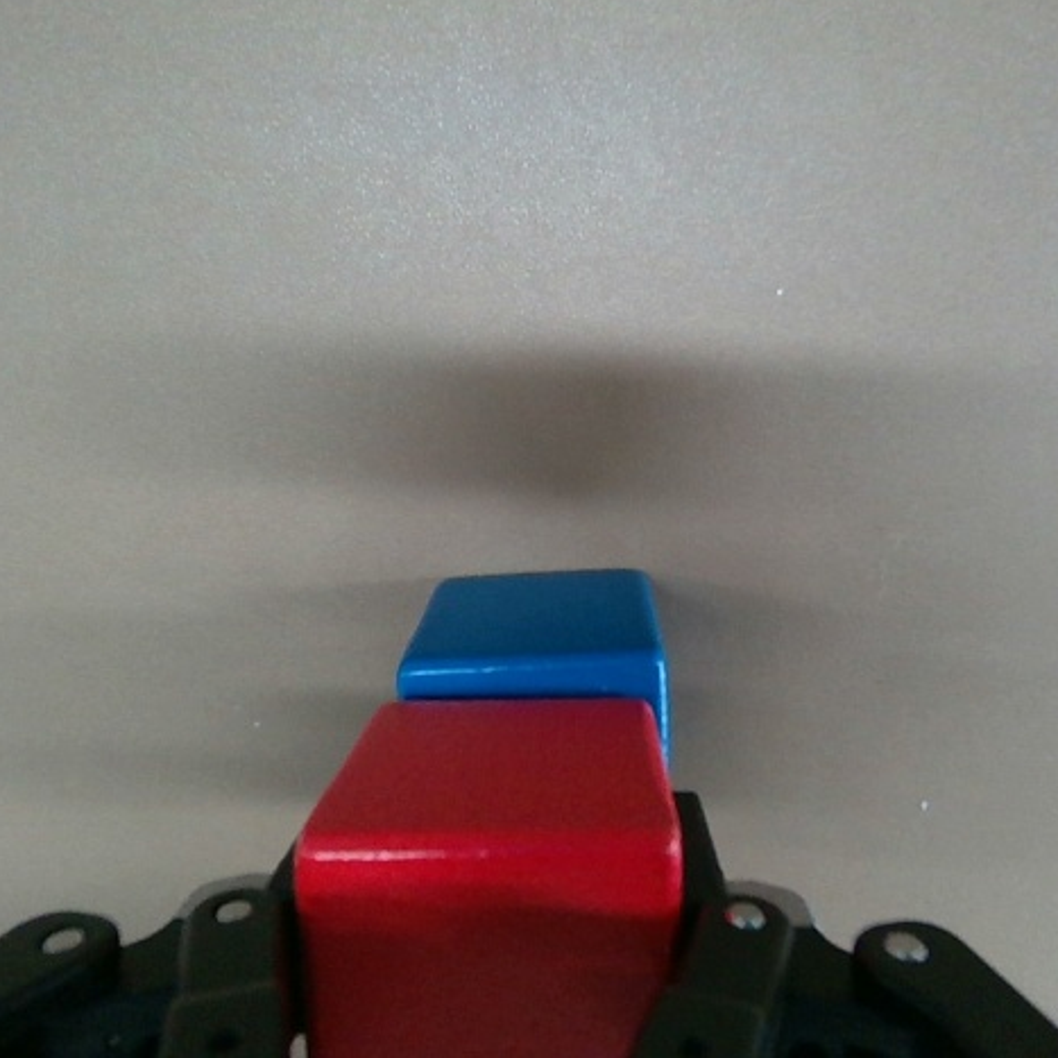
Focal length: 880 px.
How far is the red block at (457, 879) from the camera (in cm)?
11.7
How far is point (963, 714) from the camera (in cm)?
21.6
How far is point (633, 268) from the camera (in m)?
0.188
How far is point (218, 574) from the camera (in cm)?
20.6
